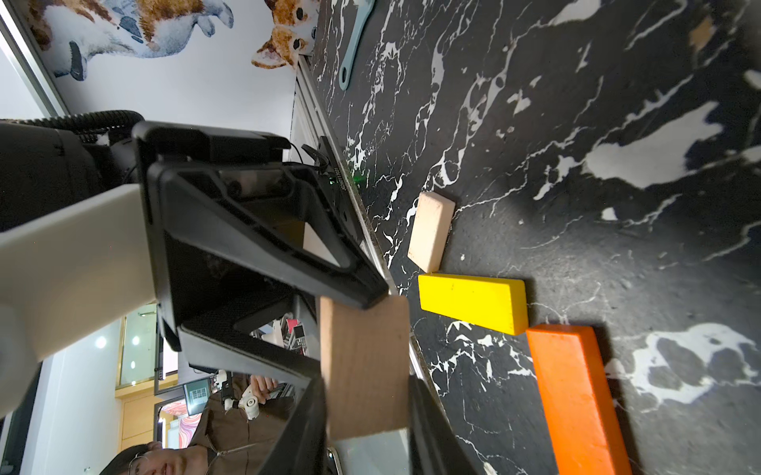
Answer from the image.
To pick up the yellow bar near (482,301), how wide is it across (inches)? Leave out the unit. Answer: 1.3
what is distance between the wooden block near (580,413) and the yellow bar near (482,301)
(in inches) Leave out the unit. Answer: 2.7
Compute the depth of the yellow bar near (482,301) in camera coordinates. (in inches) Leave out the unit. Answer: 7.1
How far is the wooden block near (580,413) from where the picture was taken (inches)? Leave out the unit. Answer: 5.2
